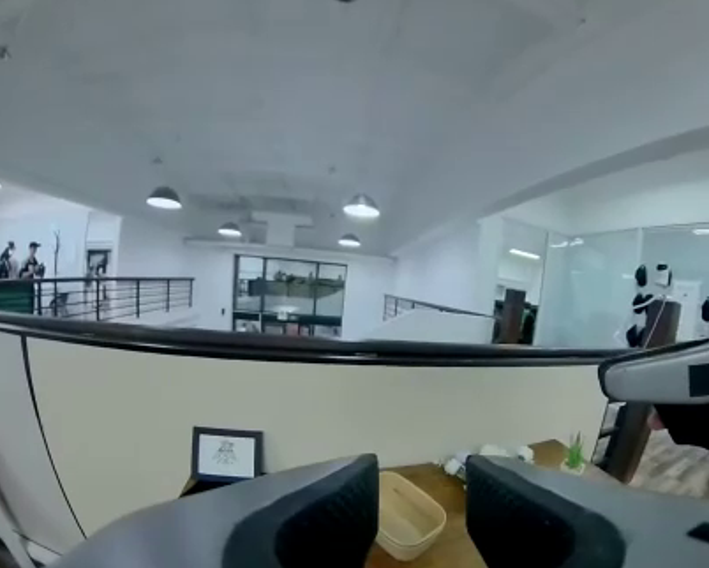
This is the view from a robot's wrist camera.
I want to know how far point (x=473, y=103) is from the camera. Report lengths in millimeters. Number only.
2672
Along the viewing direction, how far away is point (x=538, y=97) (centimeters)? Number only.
177.0
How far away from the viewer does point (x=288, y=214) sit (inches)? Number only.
231.6
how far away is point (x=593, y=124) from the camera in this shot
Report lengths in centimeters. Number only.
122.6
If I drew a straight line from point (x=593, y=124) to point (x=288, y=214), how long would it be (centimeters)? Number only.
551.0
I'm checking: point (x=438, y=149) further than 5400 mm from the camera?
no
